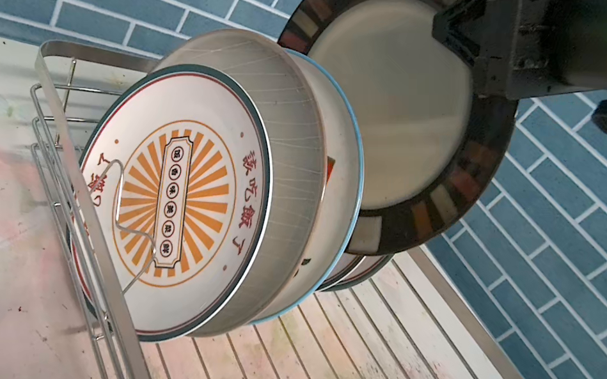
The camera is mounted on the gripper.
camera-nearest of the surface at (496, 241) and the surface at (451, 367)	surface at (451, 367)
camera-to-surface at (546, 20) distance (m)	0.212
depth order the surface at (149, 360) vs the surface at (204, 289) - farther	surface at (149, 360)
